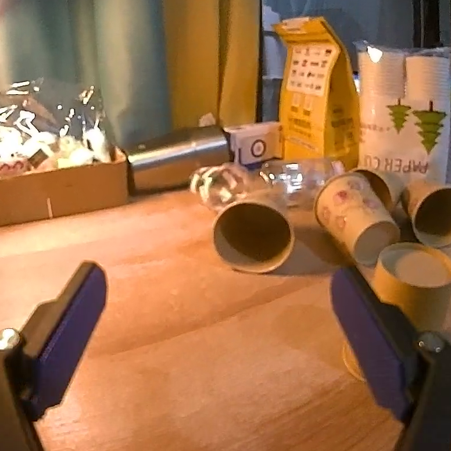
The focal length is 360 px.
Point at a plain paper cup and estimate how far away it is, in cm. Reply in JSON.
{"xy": [251, 235], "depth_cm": 36.9}
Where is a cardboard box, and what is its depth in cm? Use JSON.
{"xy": [38, 196], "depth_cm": 42.1}
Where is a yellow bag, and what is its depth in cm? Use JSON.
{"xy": [319, 109], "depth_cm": 52.8}
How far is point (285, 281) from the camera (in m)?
0.316
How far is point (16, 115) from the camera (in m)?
0.441
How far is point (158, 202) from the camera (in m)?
0.498
